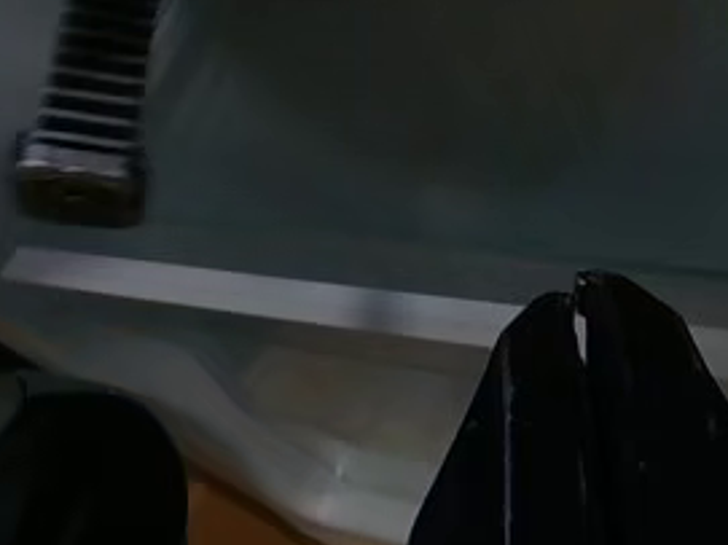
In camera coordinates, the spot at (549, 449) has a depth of 3.2 inches.
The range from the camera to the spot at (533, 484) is 3.1 inches.
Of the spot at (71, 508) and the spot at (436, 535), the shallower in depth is the spot at (436, 535).
